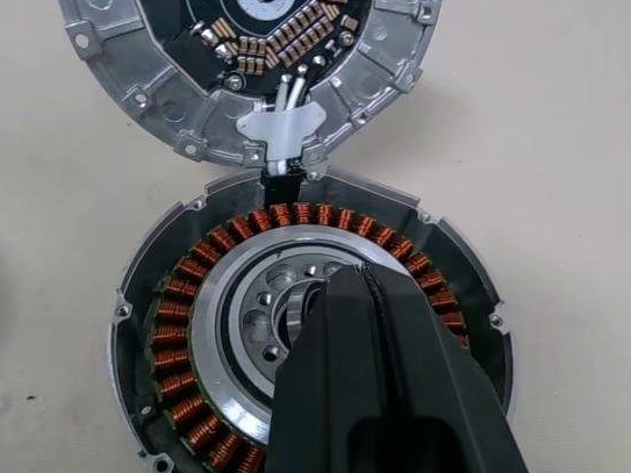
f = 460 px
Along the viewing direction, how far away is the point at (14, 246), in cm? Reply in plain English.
In this image, the depth of the point at (14, 246) is roughly 13.2cm.
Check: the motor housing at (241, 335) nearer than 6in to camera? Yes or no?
yes
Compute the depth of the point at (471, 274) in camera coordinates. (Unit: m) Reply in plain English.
From the lens, the point at (471, 274) is about 0.120m away.
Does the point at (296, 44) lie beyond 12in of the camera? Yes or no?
no
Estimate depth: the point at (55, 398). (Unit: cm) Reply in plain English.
Along the camera's viewing axis, the point at (55, 398) is 11.3cm out.
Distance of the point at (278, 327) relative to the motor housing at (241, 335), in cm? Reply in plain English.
distance from the motor housing at (241, 335) to the point at (278, 327) is roughly 0.9cm
